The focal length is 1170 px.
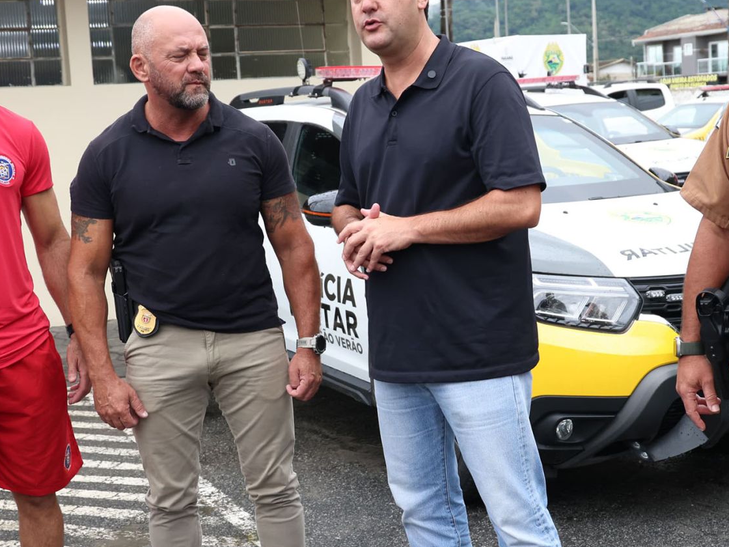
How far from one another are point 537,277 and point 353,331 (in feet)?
3.94

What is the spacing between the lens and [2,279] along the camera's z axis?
3426 millimetres

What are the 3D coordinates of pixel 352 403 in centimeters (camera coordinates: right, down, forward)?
(-7, 78, 707)

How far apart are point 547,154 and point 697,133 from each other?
843 cm

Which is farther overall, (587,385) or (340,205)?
(587,385)

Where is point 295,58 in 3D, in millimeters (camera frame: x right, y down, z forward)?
(-664, -2080, 11416)

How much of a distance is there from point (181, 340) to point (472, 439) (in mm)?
957

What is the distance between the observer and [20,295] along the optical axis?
3.50 meters

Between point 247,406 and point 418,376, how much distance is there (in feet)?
2.26

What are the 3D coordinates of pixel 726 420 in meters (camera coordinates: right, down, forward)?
(1.37, 0.56, 4.39)

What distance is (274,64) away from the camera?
11.4 m

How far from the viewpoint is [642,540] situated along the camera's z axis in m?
4.48

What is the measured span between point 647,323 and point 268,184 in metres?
1.71

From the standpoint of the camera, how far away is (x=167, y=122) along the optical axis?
3.44m

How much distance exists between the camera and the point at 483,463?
3068mm

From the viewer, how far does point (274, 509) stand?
3607mm

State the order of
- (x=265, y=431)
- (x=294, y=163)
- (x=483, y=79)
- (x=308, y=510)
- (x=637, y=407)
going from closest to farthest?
1. (x=483, y=79)
2. (x=265, y=431)
3. (x=637, y=407)
4. (x=308, y=510)
5. (x=294, y=163)

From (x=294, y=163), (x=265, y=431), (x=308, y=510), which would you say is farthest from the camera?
(x=294, y=163)

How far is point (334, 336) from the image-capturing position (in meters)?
5.78

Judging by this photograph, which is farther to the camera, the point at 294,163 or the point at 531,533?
the point at 294,163

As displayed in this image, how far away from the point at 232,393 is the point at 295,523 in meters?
0.45

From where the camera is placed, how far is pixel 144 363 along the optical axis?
350 cm

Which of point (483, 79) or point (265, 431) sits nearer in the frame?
point (483, 79)
